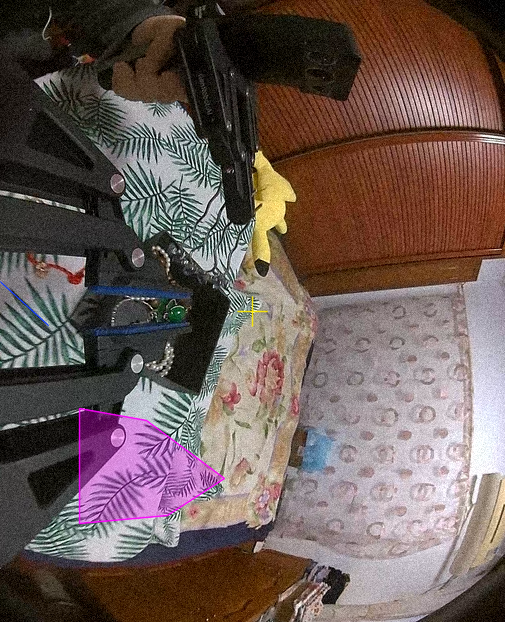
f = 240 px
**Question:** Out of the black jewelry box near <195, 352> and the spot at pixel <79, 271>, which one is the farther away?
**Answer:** black jewelry box near <195, 352>

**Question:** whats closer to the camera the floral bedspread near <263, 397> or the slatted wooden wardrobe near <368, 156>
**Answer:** slatted wooden wardrobe

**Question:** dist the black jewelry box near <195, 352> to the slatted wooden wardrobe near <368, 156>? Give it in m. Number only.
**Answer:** 0.985

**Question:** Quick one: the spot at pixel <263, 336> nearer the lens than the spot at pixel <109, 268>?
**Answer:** no

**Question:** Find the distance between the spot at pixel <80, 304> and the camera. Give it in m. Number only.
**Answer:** 0.197

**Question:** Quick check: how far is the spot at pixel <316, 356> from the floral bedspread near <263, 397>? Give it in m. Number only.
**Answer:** 1.256

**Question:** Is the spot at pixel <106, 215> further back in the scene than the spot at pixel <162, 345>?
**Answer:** no

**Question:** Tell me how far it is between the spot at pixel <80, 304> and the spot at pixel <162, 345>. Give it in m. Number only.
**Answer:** 0.163

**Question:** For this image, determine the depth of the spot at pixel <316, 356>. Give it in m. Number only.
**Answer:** 2.122

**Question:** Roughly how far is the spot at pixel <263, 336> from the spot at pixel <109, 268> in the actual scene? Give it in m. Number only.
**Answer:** 0.999

